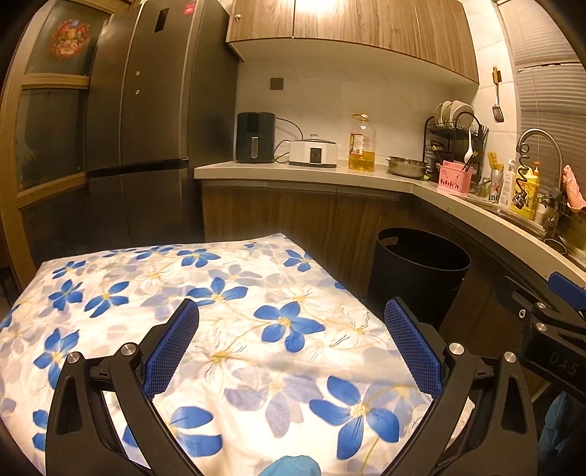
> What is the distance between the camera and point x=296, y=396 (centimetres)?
20.7 centimetres
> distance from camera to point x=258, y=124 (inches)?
44.9 inches
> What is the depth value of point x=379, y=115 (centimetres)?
126.4 centimetres
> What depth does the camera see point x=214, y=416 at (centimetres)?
17.0 centimetres
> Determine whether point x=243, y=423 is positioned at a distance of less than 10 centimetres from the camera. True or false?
false
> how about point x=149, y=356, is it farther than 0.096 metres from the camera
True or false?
false
